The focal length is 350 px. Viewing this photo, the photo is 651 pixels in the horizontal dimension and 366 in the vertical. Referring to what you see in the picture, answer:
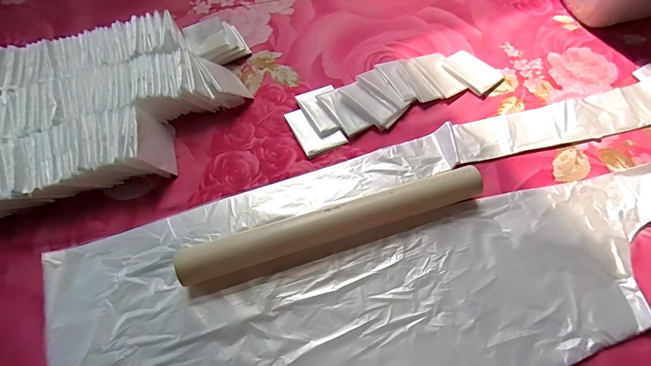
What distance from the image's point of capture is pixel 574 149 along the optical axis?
46.6cm

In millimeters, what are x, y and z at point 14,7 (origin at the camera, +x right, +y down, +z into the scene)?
(-548, -310, 622)

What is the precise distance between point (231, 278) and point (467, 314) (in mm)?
257

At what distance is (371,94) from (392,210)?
19.4 centimetres

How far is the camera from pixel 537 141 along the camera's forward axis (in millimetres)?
472

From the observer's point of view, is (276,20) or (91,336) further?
(276,20)

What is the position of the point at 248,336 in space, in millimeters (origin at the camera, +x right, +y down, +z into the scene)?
(-80, 160, 360)

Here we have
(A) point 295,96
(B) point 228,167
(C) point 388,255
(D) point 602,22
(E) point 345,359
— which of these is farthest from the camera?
(D) point 602,22

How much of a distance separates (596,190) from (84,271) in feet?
2.02

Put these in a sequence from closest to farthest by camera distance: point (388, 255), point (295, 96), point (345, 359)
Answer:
1. point (345, 359)
2. point (388, 255)
3. point (295, 96)

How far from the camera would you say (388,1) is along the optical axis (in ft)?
2.09

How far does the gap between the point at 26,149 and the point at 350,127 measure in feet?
1.33

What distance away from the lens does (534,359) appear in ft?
1.12

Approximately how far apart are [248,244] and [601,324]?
0.38m

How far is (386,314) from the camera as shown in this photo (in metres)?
0.37

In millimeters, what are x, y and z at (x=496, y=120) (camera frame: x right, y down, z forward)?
(246, -91, 495)

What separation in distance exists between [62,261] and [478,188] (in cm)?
48.7

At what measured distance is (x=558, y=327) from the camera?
0.35 m

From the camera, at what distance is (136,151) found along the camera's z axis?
1.355ft

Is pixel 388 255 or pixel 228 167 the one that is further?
pixel 228 167

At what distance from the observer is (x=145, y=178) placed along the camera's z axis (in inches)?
18.02

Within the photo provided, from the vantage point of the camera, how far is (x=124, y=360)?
347 millimetres

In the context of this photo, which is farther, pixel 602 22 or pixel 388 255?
pixel 602 22
